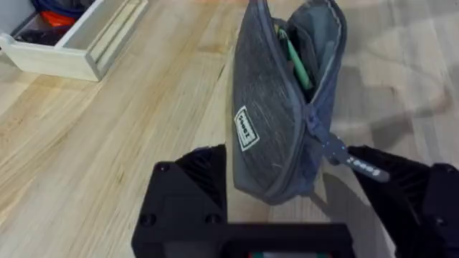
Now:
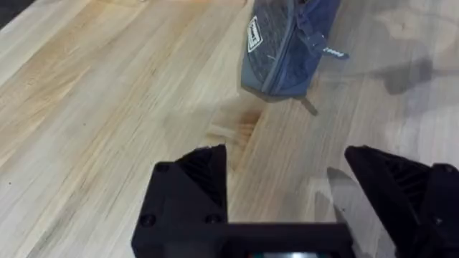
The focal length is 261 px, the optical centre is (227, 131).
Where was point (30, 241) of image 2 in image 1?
out of view
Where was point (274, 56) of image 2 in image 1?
[281, 163]
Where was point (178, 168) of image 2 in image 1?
on the gripper
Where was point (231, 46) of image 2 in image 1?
[213, 133]
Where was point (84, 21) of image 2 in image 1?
[21, 117]
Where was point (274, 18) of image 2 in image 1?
[272, 115]
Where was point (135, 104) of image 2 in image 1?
[101, 235]
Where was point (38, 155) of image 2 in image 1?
out of view
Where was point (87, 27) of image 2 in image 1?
[26, 124]
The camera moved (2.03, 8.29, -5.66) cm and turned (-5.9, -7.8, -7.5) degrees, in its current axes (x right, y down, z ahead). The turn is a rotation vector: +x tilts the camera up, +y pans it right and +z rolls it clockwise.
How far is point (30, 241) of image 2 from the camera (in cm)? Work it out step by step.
In image 1: out of view, so can't triangulate
Estimated depth: about 23.6 cm
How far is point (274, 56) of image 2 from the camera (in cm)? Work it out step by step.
In image 1: (281, 163)
Lens distortion: small
Without the rotation = (281, 163) rotated by (5.9, 7.8, 7.5) degrees = (316, 146)
Disparity in y = 146 - 56 = 90 px
Pixels from centre = 146 - 131 = 15 px
Depth = (focal length * move down - pixels from centre * move ahead) / disparity = (261 * 8.29 - 15 * (-5.66)) / 90 = (2163.69 - (-84.9)) / 90 = 2248.59 / 90 = 25.0 cm
